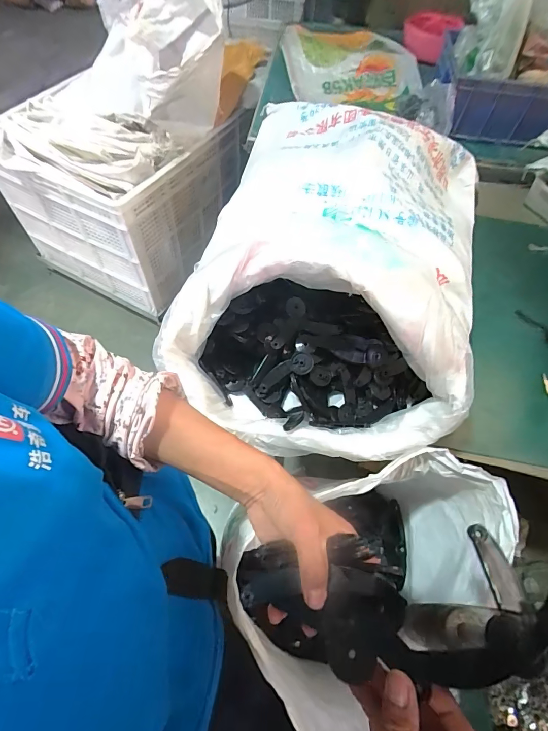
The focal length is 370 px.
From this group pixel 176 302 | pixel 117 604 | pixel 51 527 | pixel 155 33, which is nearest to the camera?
pixel 51 527

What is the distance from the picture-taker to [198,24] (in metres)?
0.784

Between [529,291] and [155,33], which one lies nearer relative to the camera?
[529,291]

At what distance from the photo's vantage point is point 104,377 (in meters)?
0.339

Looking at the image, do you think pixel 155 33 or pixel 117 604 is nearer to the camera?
pixel 117 604

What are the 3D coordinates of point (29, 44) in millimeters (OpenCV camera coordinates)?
(-993, -1300, 1499)

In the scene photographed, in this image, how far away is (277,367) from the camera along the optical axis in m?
0.573

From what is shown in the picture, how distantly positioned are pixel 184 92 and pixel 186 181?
10.59 inches

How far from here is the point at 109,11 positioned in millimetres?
1109

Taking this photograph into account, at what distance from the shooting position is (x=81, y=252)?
1.285 meters

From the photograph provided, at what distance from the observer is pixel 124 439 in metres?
0.335

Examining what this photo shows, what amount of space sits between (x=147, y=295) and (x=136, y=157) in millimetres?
464

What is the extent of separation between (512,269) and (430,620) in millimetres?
566

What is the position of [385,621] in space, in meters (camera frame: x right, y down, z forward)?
(0.085, 0.194, 0.280)

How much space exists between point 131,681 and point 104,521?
0.326 ft

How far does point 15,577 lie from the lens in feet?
0.571

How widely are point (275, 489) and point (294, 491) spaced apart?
1.8 centimetres

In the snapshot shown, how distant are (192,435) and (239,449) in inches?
1.85

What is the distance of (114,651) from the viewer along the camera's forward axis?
0.224 m

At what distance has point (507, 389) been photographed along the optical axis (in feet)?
1.936

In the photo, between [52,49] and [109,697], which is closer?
[109,697]

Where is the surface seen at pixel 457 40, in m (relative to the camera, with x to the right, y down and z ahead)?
(0.275, -0.488, 0.555)

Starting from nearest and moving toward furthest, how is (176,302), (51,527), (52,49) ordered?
(51,527) < (176,302) < (52,49)
